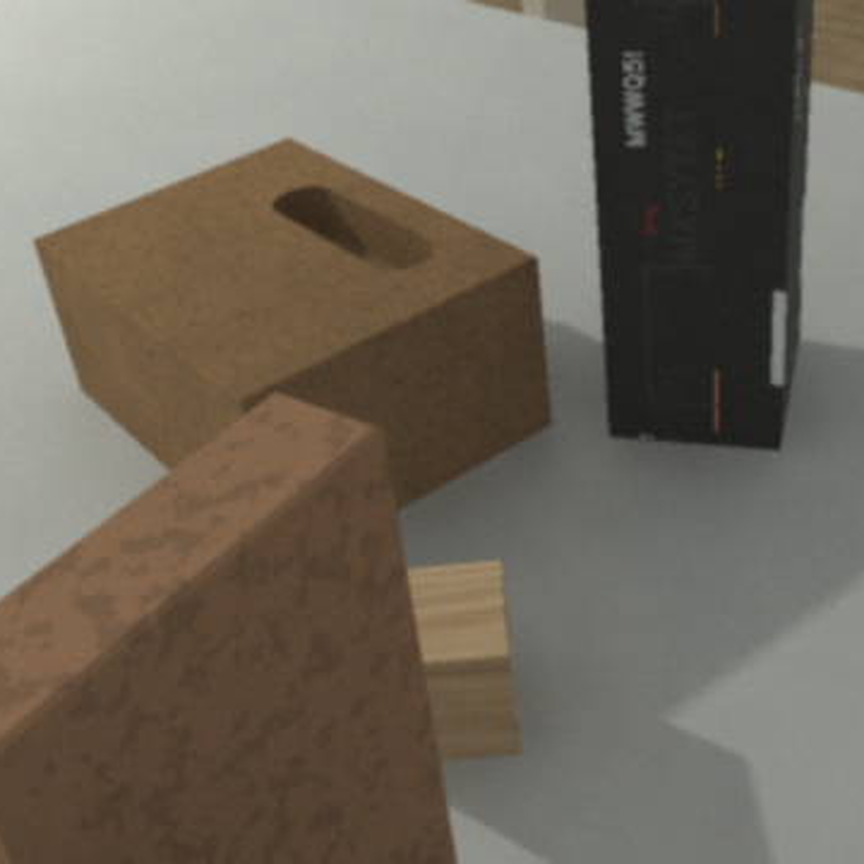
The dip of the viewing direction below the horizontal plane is 35 degrees.
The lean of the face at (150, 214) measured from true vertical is 90 degrees.
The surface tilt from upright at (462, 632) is 90 degrees.
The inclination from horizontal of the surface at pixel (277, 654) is 90 degrees.
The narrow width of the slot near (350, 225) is 1.9 centimeters.
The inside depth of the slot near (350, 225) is 1.6 centimeters.
